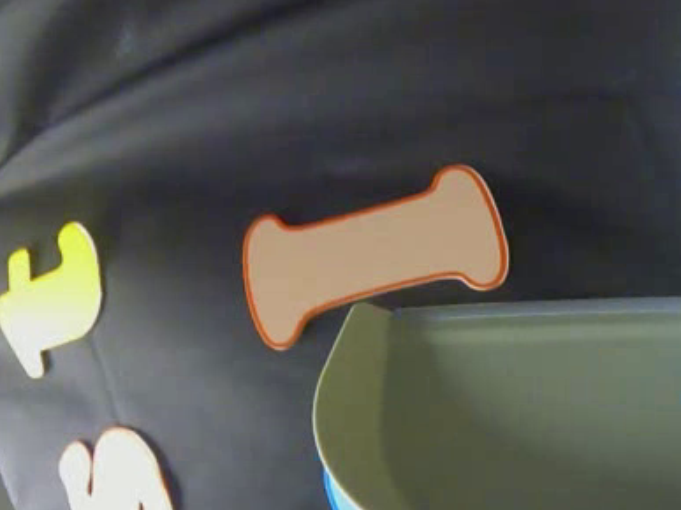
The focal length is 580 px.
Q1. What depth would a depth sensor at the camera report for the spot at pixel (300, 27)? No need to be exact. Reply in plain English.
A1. The depth of the spot at pixel (300, 27) is 0.76 m.

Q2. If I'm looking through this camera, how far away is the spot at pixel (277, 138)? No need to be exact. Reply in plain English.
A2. The depth of the spot at pixel (277, 138) is 0.73 m.

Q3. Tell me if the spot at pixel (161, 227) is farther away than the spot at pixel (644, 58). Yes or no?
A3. yes

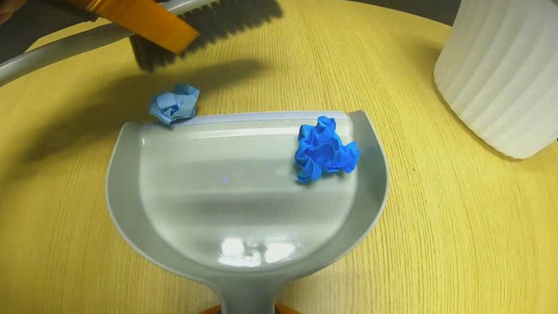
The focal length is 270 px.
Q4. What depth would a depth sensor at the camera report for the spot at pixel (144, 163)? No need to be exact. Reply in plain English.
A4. The depth of the spot at pixel (144, 163) is 0.18 m.

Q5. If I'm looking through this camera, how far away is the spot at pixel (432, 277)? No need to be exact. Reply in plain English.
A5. The depth of the spot at pixel (432, 277) is 0.15 m.

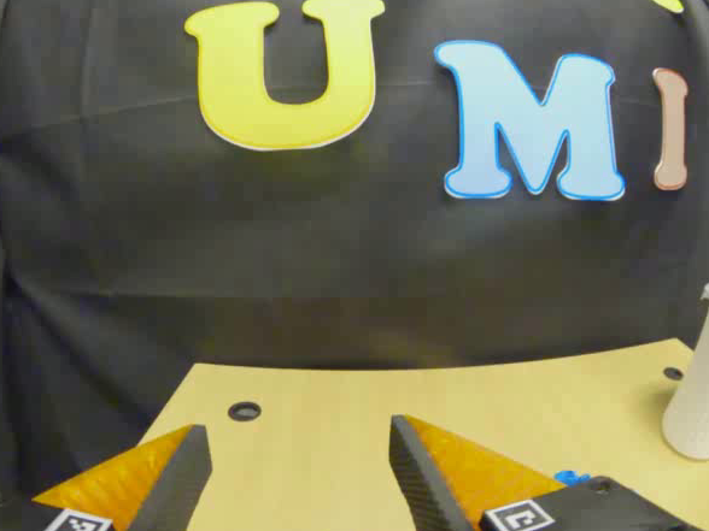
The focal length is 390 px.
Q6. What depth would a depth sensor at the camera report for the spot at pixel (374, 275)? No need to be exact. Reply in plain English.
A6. The depth of the spot at pixel (374, 275) is 0.60 m.

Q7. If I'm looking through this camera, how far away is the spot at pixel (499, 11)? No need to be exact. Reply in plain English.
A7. The depth of the spot at pixel (499, 11) is 0.47 m.

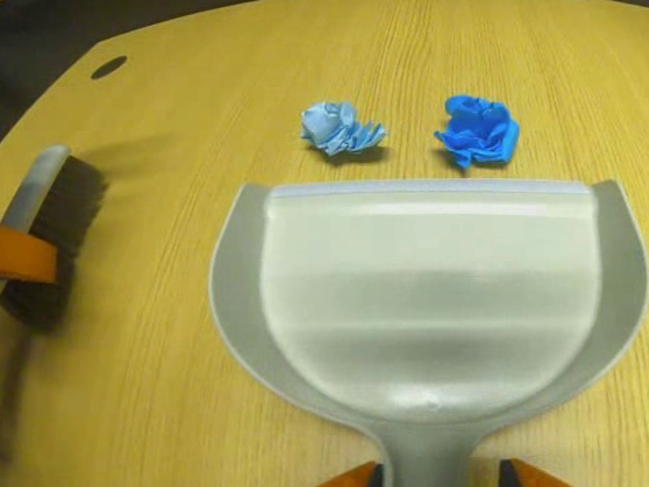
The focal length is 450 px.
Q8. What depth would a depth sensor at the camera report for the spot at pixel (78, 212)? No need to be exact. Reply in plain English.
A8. The depth of the spot at pixel (78, 212) is 0.27 m.

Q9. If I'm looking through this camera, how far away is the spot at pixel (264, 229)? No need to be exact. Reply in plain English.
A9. The depth of the spot at pixel (264, 229) is 0.21 m.

